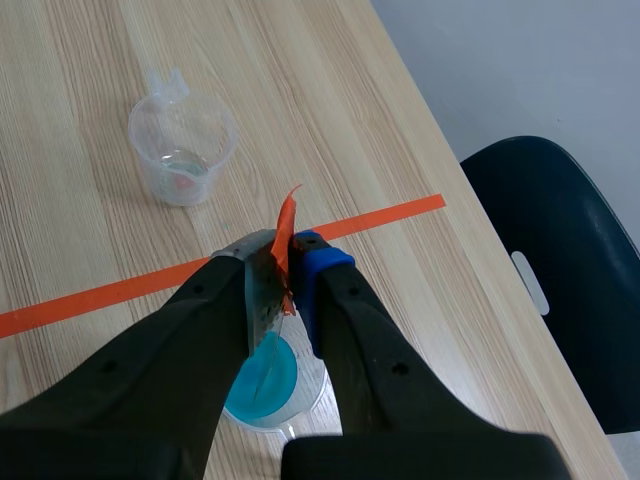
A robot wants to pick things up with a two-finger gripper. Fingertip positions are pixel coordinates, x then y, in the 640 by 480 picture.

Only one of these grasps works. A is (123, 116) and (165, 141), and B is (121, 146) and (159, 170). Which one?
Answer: A

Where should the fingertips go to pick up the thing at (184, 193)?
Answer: [[127, 107], [174, 132]]

